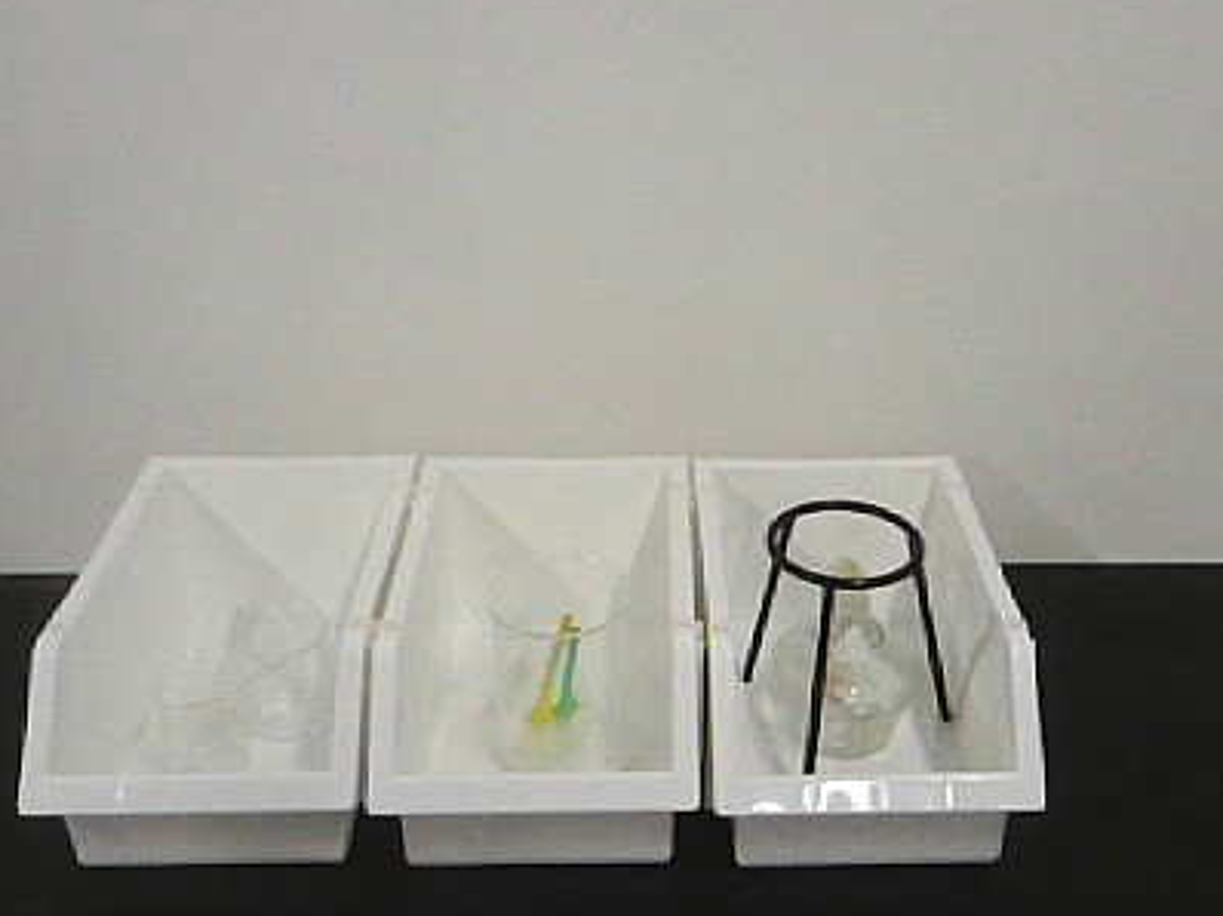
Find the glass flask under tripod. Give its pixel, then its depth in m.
(846, 696), 0.820 m
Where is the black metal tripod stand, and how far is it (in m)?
(782, 530), 0.888 m
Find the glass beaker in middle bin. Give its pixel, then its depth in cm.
(554, 683), 83.3 cm
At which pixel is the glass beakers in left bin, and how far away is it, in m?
(210, 696), 0.853 m
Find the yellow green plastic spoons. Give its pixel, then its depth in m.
(560, 699), 0.818 m
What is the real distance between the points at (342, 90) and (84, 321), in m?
0.221
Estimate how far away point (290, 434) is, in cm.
94.2
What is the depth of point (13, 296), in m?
0.912
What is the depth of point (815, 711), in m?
0.824
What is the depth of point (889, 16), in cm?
84.7
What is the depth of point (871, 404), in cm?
94.0
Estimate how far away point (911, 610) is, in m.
0.910
